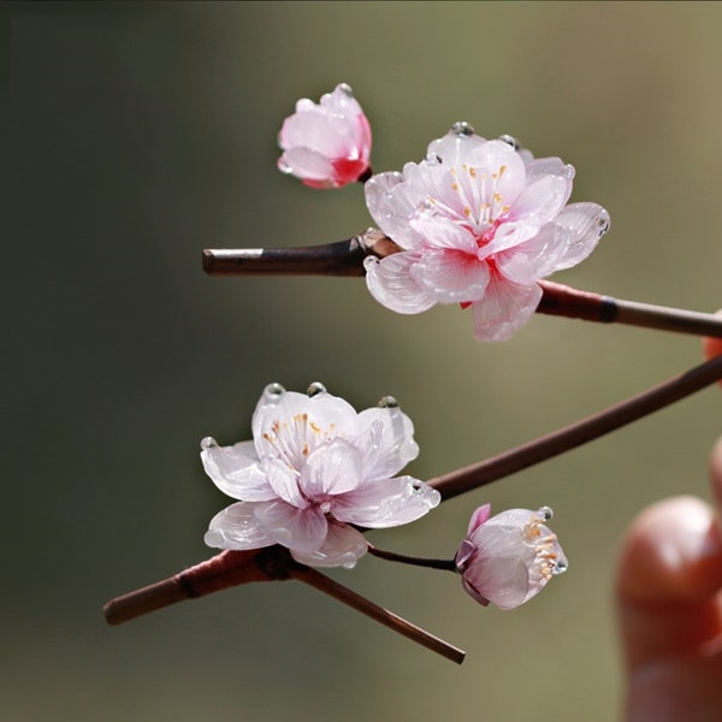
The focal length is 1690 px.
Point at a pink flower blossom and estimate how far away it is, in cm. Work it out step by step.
Location: (478, 231)
Endpoints: (367, 258), (608, 214)
Span in the image = √((608 − 367)² + (258 − 214)²) = 245 px
True span ≈ 3.6 cm
Depth = focal length × true span ÷ span in the image = 1690 × 3.6 ÷ 245 = 24.8 cm
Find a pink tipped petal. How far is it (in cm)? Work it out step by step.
Location: (386, 502)
Endpoints: (333, 510), (439, 495)
Span in the image = √((439 − 333)² + (510 − 495)²) = 107 px
True span ≈ 1.5 cm
Depth = focal length × true span ÷ span in the image = 1690 × 1.5 ÷ 107 = 23.7 cm
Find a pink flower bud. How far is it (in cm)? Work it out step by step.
Location: (509, 556)
Endpoints: (463, 583), (551, 531)
Span in the image = √((551 − 463)² + (583 − 531)²) = 102 px
True span ≈ 1.5 cm
Depth = focal length × true span ÷ span in the image = 1690 × 1.5 ÷ 102 = 24.9 cm
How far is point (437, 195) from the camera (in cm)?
25.0
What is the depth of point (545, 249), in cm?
24.5
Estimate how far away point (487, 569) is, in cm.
24.6
